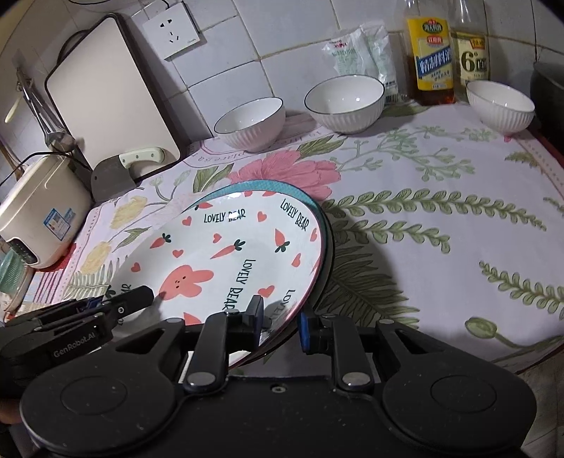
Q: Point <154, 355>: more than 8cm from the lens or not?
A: No.
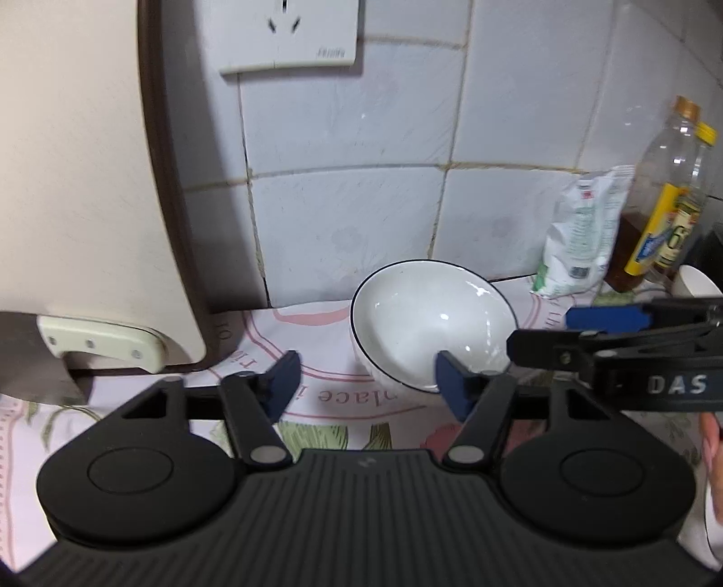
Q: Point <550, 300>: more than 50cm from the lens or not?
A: No.
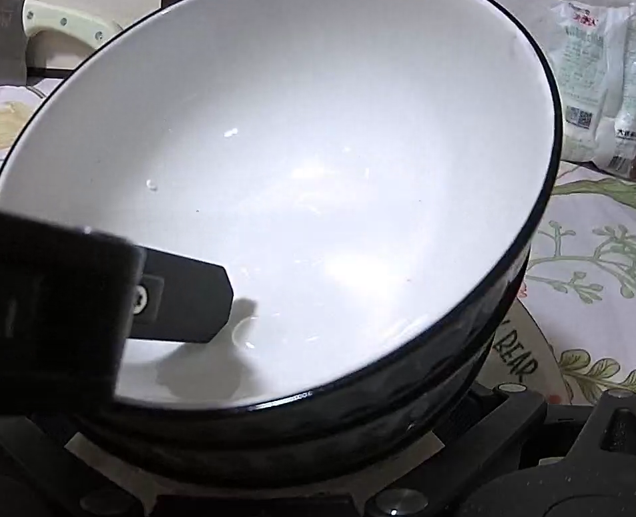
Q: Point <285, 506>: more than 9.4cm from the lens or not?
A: No.
